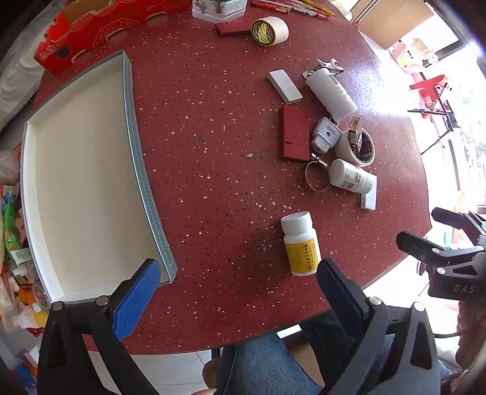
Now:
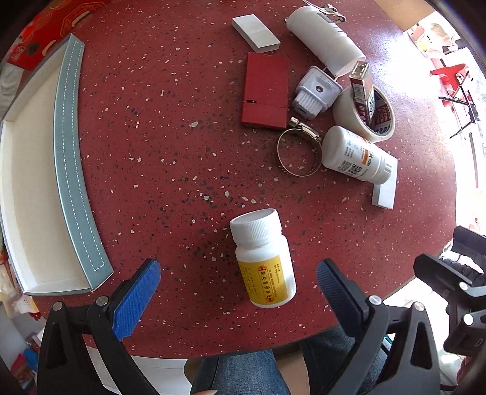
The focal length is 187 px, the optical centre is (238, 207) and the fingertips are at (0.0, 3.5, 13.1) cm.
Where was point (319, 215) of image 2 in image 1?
[328, 216]
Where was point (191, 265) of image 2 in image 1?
[248, 255]
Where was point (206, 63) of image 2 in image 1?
[253, 108]
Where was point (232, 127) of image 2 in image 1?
[275, 159]
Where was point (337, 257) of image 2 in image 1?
[340, 244]
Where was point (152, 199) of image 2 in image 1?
[219, 207]
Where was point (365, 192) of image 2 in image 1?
[356, 200]
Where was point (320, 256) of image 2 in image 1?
[330, 244]
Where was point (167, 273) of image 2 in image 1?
[228, 264]
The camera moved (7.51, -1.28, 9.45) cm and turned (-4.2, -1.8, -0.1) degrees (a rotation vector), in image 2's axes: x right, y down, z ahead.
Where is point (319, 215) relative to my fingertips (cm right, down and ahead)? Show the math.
Same point in image 1: (328, 216)
Lens distortion: too large to triangulate
Depth by eye ≈ 19.6 cm
Right of the camera ≈ 9.2 cm
Down from the camera ≈ 0.9 cm
Offset = (right, down, depth) - fingertips = (9.2, 0.9, 19.6) - (0.0, 3.5, 13.1) = (9.2, -2.6, 6.5) cm
Between the fingers? no
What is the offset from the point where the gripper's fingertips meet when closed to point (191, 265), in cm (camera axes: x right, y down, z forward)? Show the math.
Same point in image 1: (248, 255)
Lens distortion: small
Without the rotation = (248, 255) rotated by (4.2, 1.8, 0.1) degrees = (254, 241)
Shift in x = 254 - 191 = 63 px
Pixels from centre = 254 - 238 = 16 px
Depth = (focal length × move right - pixels from centre × move ahead) / shift = (187 × 7.51 - 16 × 9.45) / 63 = (1404.37 - 151.2) / 63 = 1253.17 / 63 = 19.9 cm
Right of the camera ≈ -5.3 cm
Down from the camera ≈ 6.5 cm
Offset = (right, down, depth) - fingertips = (-5.3, 6.5, 19.9) - (0.0, 3.5, 13.1) = (-5.3, 3.0, 6.8) cm
Between the fingers? no
